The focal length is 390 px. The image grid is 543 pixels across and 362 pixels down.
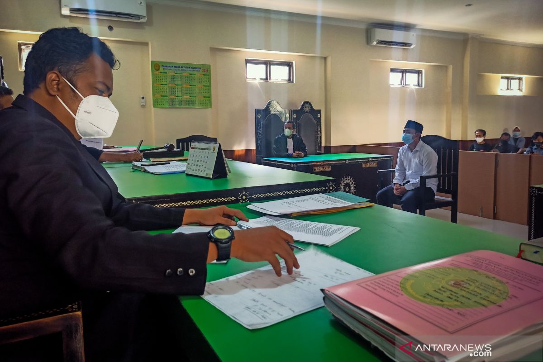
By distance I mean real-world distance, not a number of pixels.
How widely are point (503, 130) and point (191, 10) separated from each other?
7.00m

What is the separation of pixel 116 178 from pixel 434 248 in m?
1.68

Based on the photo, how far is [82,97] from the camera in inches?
39.9

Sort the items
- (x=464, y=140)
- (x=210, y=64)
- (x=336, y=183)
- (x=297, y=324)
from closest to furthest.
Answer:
1. (x=297, y=324)
2. (x=336, y=183)
3. (x=210, y=64)
4. (x=464, y=140)

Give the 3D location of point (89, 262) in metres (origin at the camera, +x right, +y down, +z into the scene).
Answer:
(-0.31, 0.14, 0.68)

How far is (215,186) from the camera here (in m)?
1.80

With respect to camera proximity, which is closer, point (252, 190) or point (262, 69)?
point (252, 190)

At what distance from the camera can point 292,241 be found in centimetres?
82

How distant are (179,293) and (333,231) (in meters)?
0.53

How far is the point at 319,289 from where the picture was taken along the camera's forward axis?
0.73 m

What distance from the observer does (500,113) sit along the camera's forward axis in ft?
27.8

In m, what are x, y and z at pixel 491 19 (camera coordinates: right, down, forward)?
(3.77, -2.77, 6.78)

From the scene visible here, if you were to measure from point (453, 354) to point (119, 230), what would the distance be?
561 millimetres

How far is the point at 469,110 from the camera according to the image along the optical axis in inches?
315

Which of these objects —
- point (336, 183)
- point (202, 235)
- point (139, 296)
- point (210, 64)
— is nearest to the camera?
point (202, 235)

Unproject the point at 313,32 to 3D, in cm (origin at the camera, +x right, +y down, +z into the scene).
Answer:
(69, -244, 648)

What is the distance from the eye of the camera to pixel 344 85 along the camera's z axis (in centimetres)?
684

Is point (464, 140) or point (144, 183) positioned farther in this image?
point (464, 140)

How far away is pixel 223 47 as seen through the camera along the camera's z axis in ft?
19.1

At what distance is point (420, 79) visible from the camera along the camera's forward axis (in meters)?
7.89

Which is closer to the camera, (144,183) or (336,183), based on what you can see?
(144,183)

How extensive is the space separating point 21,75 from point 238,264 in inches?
205

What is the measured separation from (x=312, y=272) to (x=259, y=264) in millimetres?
133
